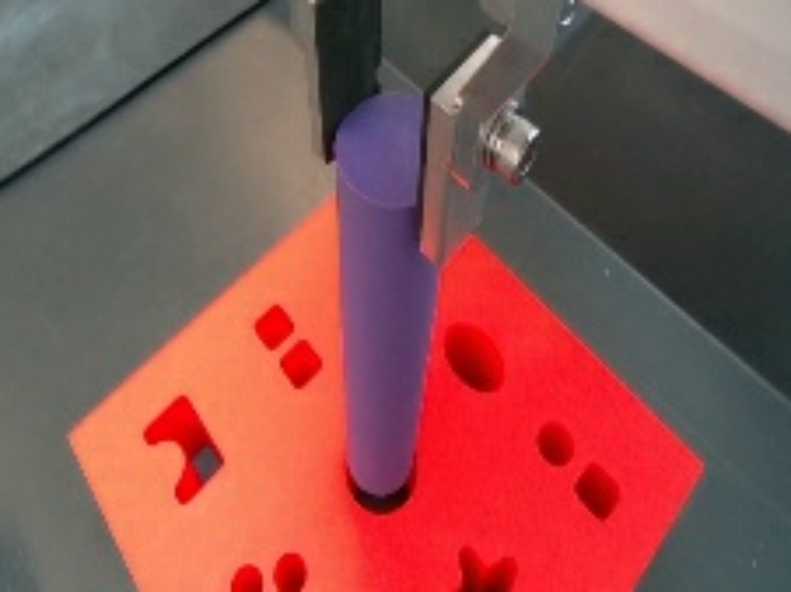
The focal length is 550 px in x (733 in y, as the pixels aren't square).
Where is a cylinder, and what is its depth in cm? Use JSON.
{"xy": [390, 288], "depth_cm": 16.0}
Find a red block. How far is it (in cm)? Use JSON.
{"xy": [544, 495], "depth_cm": 26.1}
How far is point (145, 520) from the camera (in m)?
0.26
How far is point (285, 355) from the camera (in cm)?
30.0
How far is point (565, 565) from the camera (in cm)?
24.6
